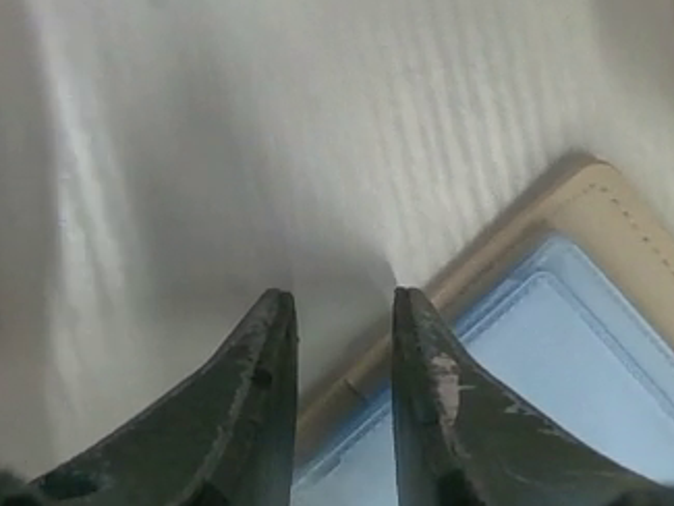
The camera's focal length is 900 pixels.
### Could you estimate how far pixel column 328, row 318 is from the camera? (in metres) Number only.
0.154

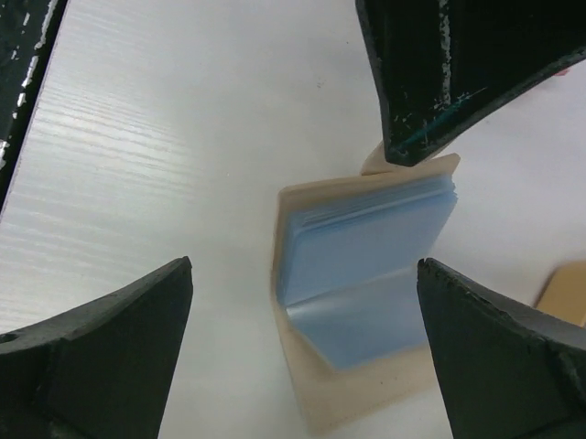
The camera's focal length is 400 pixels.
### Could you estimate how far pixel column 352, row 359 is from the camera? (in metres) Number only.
0.234

